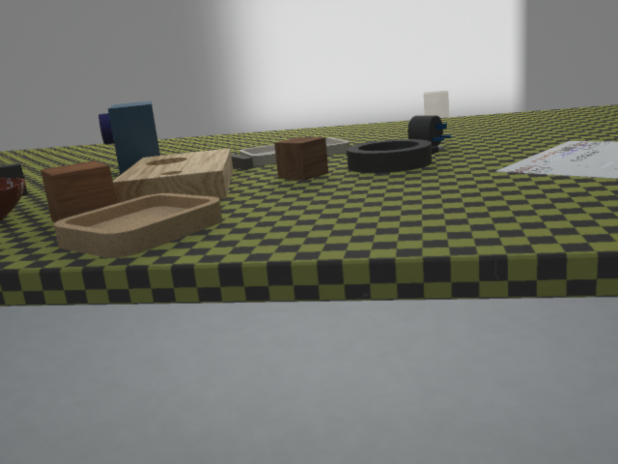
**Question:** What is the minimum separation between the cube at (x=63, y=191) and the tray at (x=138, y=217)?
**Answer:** 0.020m.

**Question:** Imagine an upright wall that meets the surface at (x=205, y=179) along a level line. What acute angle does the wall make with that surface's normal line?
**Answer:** 90 deg.

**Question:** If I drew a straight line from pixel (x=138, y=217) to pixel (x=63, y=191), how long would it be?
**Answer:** 0.077m.

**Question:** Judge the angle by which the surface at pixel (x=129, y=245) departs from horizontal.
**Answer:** 90 deg.

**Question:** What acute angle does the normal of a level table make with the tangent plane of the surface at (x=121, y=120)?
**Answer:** 0 deg.

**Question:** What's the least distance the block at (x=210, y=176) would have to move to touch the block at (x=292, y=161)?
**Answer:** 0.059m.

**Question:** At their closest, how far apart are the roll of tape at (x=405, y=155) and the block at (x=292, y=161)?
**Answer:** 0.027m.

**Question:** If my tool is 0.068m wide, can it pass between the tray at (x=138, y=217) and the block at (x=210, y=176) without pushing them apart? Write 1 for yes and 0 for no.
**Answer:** 0

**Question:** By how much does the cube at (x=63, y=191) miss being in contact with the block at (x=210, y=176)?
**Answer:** 0.009m.

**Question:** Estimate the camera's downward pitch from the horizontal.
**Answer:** 16 deg.

